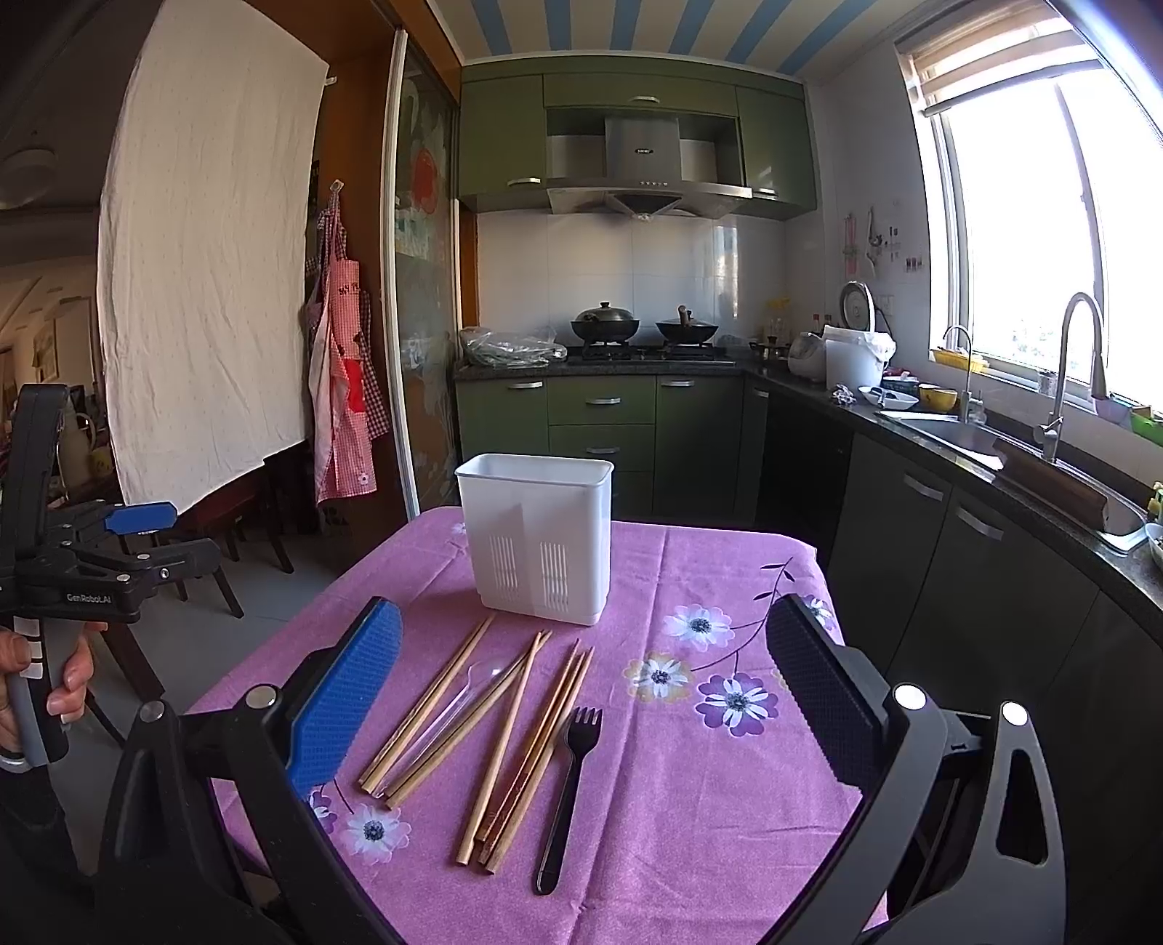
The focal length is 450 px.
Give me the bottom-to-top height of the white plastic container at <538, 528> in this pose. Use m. 0.158 meters
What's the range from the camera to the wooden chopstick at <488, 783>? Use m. 0.261 meters
